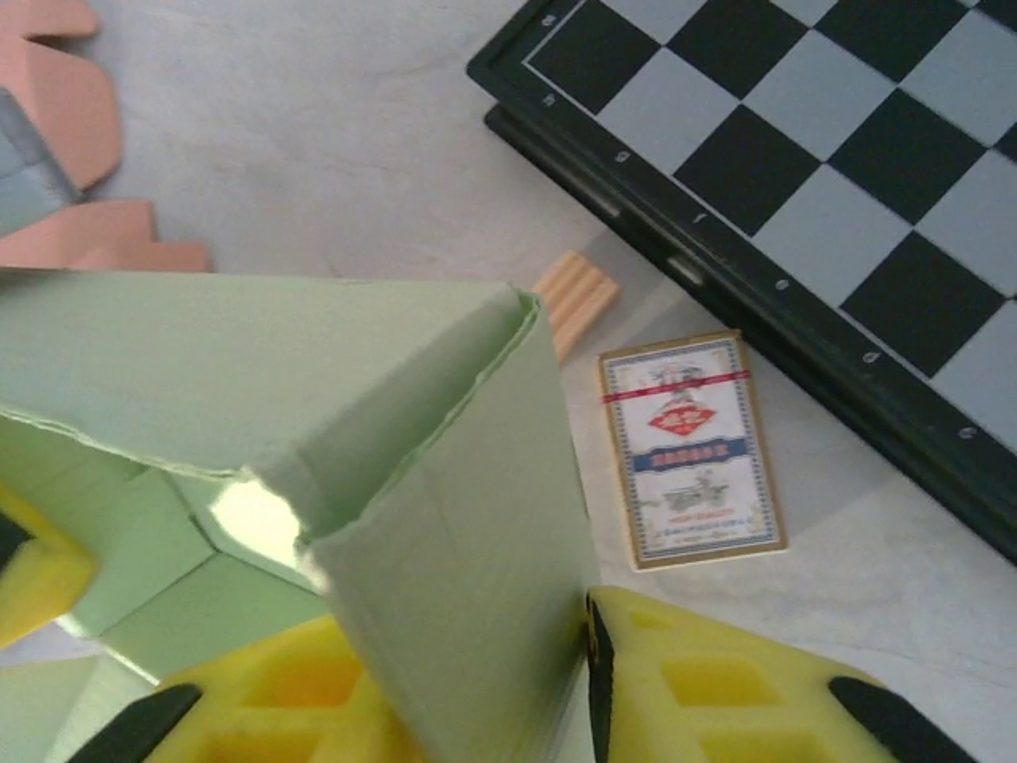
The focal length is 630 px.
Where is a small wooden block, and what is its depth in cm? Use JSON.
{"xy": [577, 290], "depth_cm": 26.9}
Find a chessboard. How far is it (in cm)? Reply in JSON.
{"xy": [806, 158], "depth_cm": 23.4}
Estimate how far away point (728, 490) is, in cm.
24.3
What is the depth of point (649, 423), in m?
0.252
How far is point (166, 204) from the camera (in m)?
0.329
